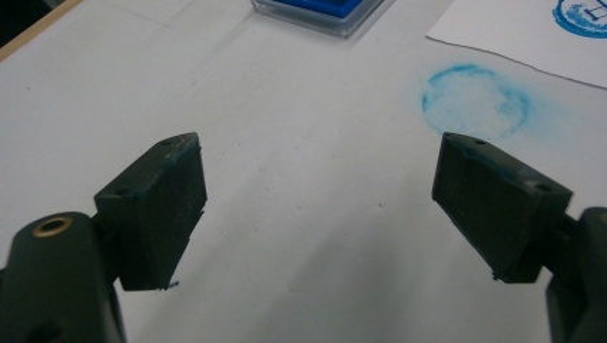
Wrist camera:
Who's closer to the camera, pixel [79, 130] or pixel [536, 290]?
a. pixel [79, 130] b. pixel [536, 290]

b

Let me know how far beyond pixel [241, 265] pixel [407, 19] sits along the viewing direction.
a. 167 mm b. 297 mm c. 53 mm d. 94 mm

c

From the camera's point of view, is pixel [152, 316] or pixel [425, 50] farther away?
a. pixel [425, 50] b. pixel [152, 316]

a

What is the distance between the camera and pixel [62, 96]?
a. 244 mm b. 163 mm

a

